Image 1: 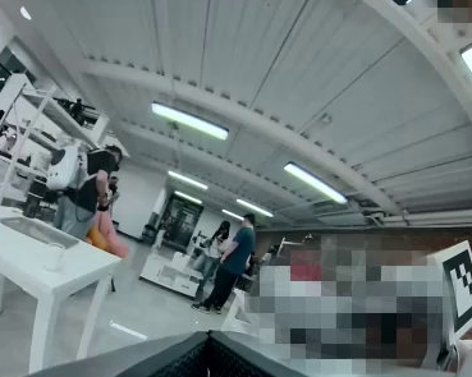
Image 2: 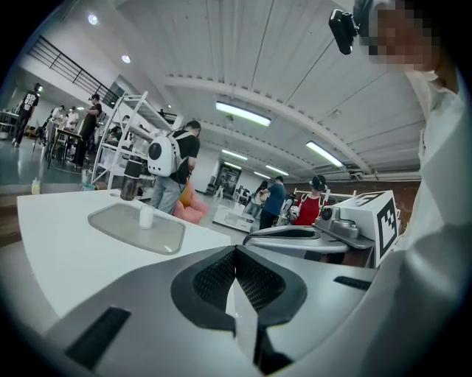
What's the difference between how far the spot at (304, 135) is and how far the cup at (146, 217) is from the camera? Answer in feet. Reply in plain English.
How much farther the spot at (304, 135) is than the cup at (146, 217) from the camera: 6.9 feet.
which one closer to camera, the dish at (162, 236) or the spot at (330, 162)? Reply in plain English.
Of the dish at (162, 236) and the spot at (330, 162), the lower depth value goes to the dish at (162, 236).
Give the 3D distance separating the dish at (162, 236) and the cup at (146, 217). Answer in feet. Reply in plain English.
The direct distance between the dish at (162, 236) and the cup at (146, 217) works out to 0.3 feet.
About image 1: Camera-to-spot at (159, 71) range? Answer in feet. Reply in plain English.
From the lens, the spot at (159, 71) is about 8.2 feet away.
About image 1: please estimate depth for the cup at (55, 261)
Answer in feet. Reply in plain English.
The cup at (55, 261) appears at a camera distance of 1.4 feet.
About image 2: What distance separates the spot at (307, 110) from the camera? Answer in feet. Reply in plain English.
The distance from the camera to the spot at (307, 110) comes out to 5.5 feet.
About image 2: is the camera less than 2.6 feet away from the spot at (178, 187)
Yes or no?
No.
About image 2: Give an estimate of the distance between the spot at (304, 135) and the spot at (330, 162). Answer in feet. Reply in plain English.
The 3D distance between the spot at (304, 135) and the spot at (330, 162) comes to 5.2 feet.
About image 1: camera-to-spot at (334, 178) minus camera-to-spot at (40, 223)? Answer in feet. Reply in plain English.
Seen from the camera, the spot at (334, 178) lies further off than the spot at (40, 223) by about 8.7 feet.
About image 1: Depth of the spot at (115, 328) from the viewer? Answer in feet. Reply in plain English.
The estimated depth of the spot at (115, 328) from the camera is 3.9 feet.
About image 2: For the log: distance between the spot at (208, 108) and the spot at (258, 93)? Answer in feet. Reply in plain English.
Taking depth into account, the spot at (208, 108) and the spot at (258, 93) are 5.3 feet apart.
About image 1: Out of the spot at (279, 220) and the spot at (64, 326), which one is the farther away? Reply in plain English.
Of the spot at (279, 220) and the spot at (64, 326), the more distant from the viewpoint is the spot at (279, 220).
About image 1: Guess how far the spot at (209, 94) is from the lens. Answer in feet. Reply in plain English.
The depth of the spot at (209, 94) is 8.6 feet.
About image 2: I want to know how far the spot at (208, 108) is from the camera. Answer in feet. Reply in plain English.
The distance between the lens and the spot at (208, 108) is 8.9 feet.
